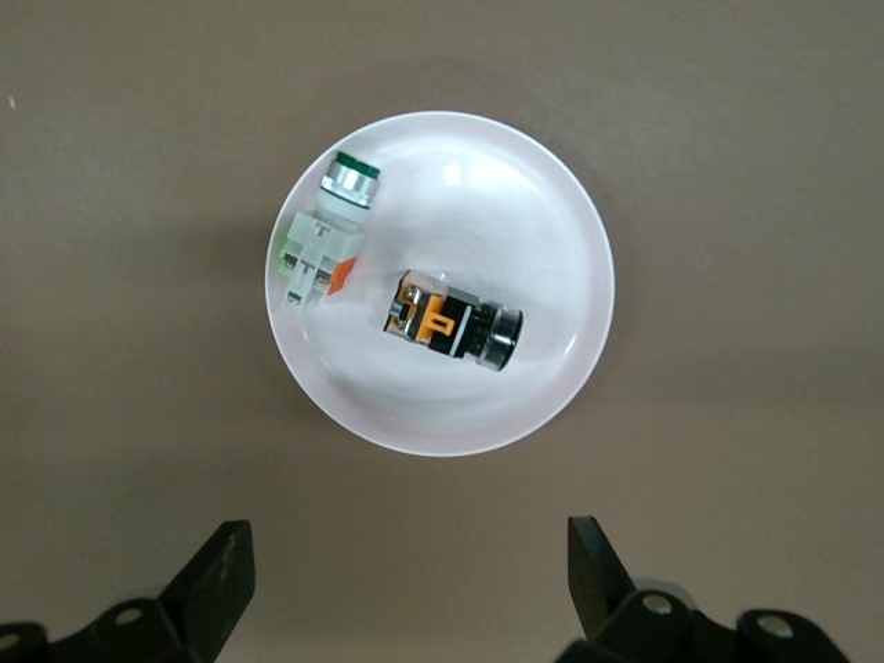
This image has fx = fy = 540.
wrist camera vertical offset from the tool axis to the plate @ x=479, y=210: 0.110 meters up
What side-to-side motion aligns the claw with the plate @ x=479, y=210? 0.030 meters to the right
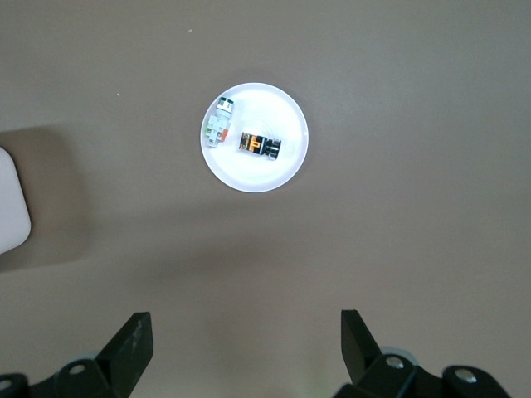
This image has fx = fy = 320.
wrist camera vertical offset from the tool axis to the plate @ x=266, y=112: 0.165 meters up
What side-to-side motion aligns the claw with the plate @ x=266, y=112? 0.014 meters to the right
